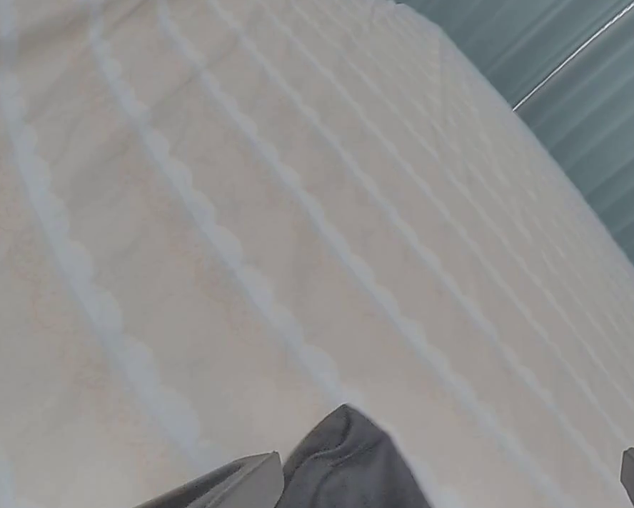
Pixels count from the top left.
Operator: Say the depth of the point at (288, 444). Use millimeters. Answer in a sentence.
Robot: The distance between the lens and the point at (288, 444) is 171 millimeters.
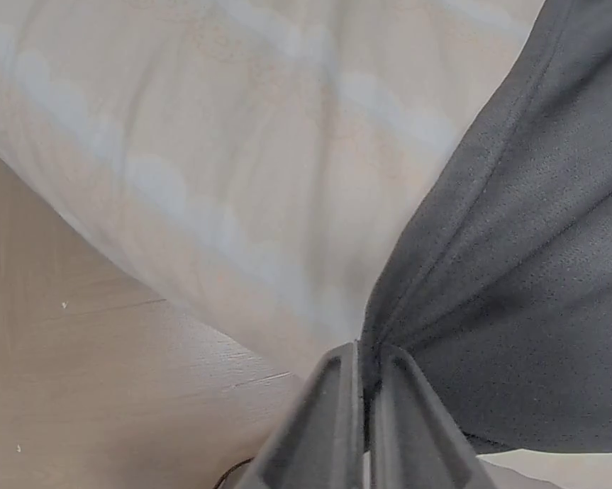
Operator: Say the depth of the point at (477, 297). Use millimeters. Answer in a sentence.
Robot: The distance between the lens and the point at (477, 297) is 124 millimeters.
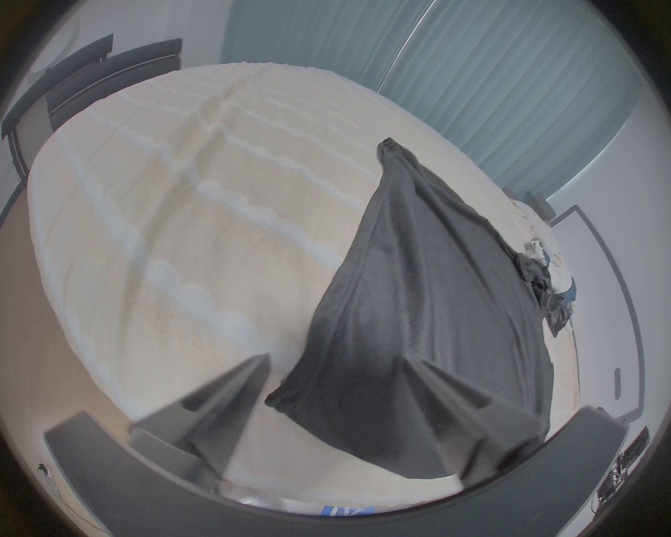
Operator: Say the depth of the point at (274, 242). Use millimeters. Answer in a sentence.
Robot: The distance between the lens and the point at (274, 242) is 123 millimeters.
